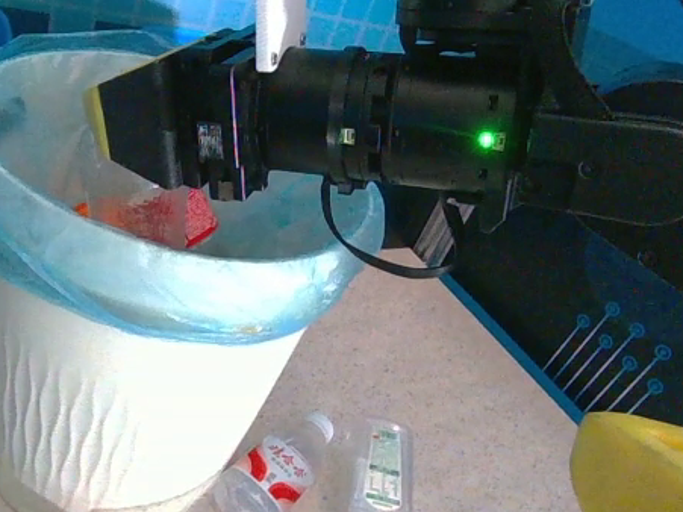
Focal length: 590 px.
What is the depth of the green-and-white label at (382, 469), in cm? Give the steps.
Actual size: about 7.0 cm
Opposite edges: (382, 429), (382, 508)
Apparent size = 508 - 429 = 79 px
Distance from the camera = focal length * actual size / apparent size = 590 * 7.0 / 79 = 52.3 cm
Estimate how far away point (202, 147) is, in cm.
26.0
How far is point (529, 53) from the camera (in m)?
0.218
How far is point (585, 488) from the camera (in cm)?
9.0
